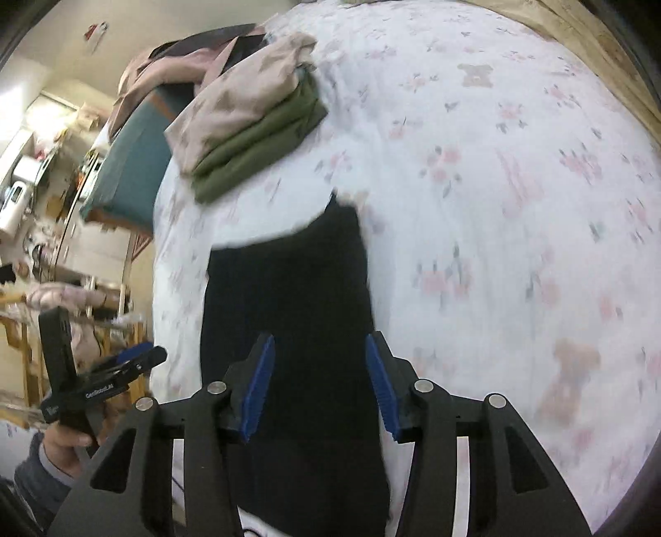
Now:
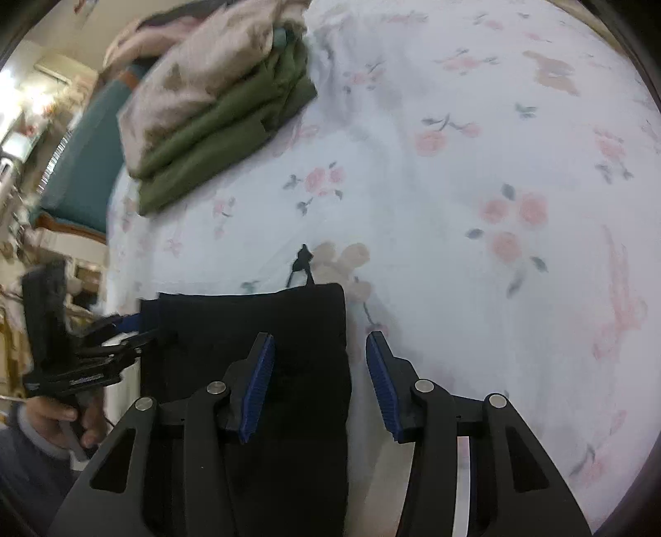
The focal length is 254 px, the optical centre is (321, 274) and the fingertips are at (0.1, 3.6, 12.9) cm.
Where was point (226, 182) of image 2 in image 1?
[272, 171]
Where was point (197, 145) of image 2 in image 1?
[249, 148]
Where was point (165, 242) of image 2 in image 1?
[221, 219]
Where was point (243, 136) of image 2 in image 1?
[284, 141]
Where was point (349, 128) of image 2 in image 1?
[351, 132]
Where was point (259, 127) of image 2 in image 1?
[293, 134]
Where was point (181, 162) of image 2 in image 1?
[235, 160]
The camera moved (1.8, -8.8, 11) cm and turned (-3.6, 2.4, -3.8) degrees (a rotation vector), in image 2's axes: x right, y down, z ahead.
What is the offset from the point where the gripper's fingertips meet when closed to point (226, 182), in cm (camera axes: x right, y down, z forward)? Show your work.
In image 1: (272, 171)
Lens distortion: too large to triangulate
Depth by eye ≈ 23.2 cm
Right of the camera ≈ -9.6 cm
Down from the camera ≈ -9.3 cm
Offset = (right, down, depth) - fingertips = (-9.6, -9.3, 23.2) - (0.1, 3.6, 12.9) = (-9.7, -12.9, 10.3) cm
Between the fingers? no
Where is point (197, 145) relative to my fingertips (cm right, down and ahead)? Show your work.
In image 1: (249, 148)
Lens distortion: too large to triangulate
Depth by eye ≈ 22.5 cm
Right of the camera ≈ -13.4 cm
Down from the camera ≈ -14.0 cm
Offset = (right, down, depth) - fingertips = (-13.4, -14.0, 22.5) - (0.1, 3.6, 12.9) = (-13.5, -17.6, 9.6) cm
Between the fingers? no
